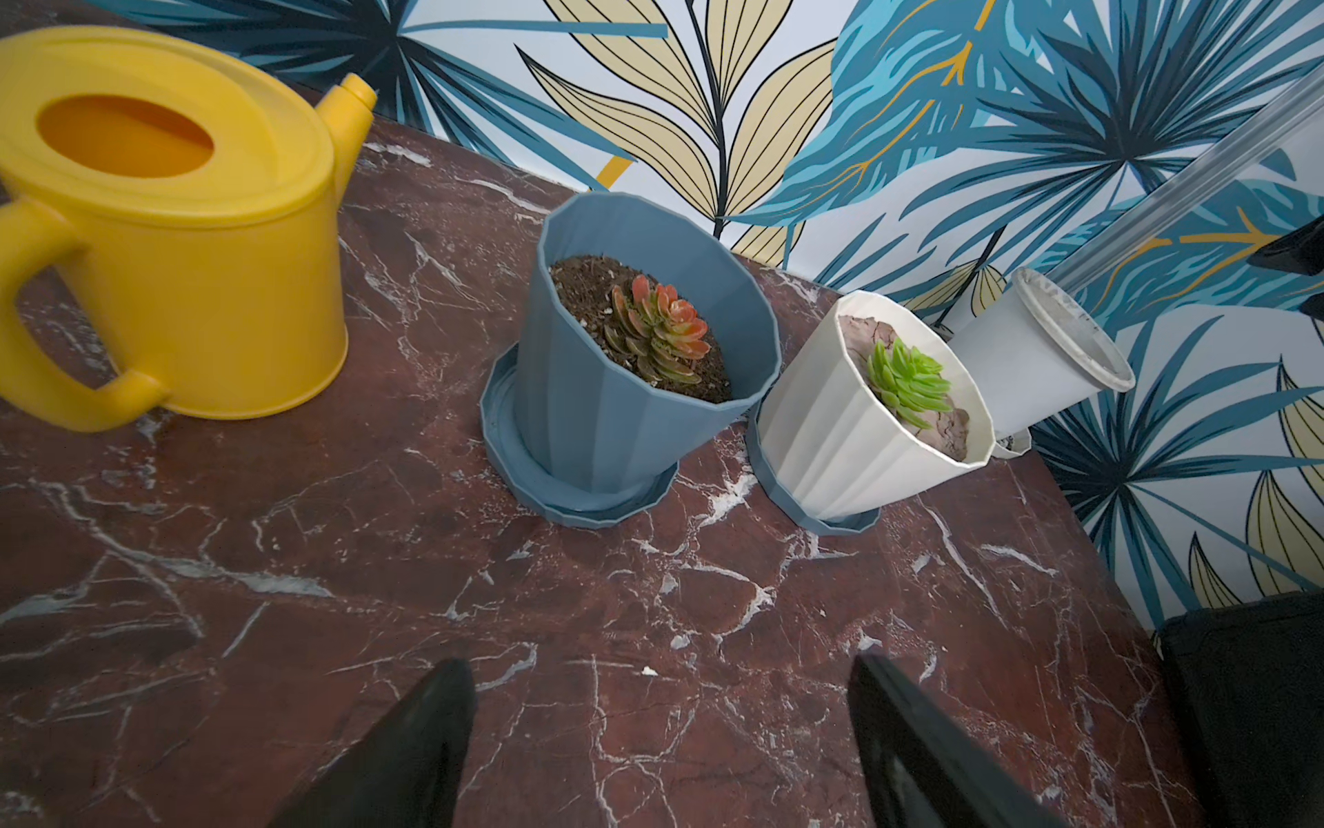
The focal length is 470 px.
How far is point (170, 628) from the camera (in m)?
0.184
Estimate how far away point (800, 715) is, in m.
0.287
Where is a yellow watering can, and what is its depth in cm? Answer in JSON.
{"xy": [195, 245], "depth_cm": 16.0}
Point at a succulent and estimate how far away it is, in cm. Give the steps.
Position in the image: (655, 329)
Edge pixels: (611, 317), (709, 350)
Apparent span = √((709 - 611)² + (350 - 317)²) = 103 px
True span ≈ 5.8 cm
Distance from the camera = focal length · true span / apparent span = 470 · 5.8 / 103 = 26.5 cm
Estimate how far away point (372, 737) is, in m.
0.071
